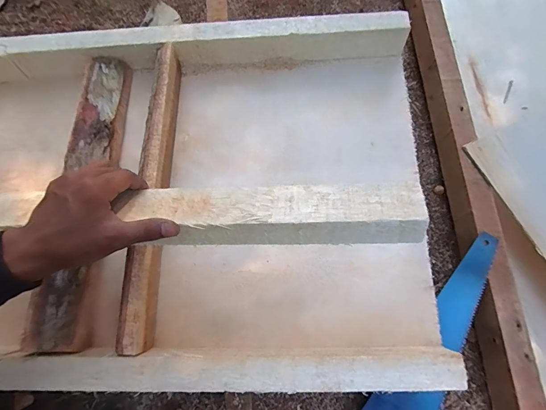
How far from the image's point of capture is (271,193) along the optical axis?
0.36m

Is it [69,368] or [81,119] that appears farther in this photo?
[81,119]

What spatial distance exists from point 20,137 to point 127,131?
0.548ft

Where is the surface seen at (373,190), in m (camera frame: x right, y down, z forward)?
(0.102, -0.014, 0.340)

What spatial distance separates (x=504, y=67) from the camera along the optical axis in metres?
0.65

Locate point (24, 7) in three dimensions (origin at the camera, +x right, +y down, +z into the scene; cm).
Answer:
(-48.5, -38.5, 65.3)

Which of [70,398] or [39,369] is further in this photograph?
[70,398]

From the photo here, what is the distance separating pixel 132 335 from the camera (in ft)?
1.23

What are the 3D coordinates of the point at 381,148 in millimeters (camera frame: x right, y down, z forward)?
(160, -82, 492)

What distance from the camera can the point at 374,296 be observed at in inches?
16.77

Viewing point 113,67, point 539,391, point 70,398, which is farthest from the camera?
point 113,67

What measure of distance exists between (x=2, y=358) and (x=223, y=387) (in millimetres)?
261

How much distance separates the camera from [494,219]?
486mm

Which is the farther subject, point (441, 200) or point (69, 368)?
point (441, 200)

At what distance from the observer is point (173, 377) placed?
369 mm

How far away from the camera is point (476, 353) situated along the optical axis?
0.49 meters

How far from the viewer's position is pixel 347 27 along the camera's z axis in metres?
0.49

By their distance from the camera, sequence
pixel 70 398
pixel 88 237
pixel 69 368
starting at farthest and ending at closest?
pixel 70 398 → pixel 69 368 → pixel 88 237

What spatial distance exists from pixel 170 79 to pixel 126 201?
218mm

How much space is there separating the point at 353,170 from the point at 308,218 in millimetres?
194

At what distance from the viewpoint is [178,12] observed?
67.2 centimetres

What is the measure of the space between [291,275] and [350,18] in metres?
0.38

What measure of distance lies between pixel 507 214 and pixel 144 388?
0.54m
